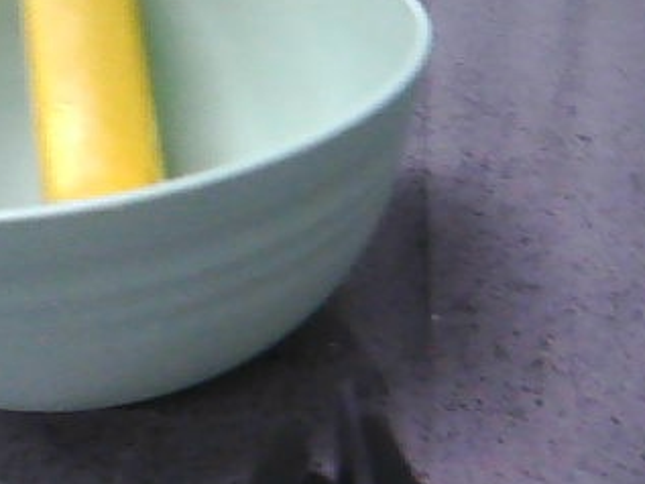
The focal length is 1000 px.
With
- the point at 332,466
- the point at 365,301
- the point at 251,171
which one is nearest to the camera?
the point at 332,466

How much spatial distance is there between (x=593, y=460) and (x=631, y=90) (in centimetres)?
24.6

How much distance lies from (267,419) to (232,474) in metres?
0.022

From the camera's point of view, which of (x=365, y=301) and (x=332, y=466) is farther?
(x=365, y=301)

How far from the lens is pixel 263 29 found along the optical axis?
1.176ft

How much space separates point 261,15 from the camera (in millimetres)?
357

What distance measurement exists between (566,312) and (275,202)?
0.449 ft

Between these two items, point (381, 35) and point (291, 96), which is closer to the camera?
point (381, 35)

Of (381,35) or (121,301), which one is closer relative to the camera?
(121,301)

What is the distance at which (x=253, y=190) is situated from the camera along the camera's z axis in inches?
8.58

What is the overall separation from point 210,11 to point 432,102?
139mm

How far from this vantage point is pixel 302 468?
0.100 metres

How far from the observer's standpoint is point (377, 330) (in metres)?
0.321

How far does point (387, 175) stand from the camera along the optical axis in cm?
26.5

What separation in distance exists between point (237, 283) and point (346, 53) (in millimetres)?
123

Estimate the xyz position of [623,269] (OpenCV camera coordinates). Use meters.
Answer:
(0.102, 0.009, 0.341)

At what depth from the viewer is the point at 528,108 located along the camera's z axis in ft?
1.491

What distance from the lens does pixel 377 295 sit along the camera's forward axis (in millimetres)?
337

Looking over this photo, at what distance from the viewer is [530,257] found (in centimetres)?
35.1

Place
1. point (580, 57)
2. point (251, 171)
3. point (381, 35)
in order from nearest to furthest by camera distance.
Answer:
point (251, 171) < point (381, 35) < point (580, 57)

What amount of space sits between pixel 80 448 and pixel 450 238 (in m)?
0.153

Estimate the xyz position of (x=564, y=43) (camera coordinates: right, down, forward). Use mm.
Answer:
(125, -103, 520)

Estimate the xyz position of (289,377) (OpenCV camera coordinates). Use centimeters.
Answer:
(-1.0, 4.1, 30.4)
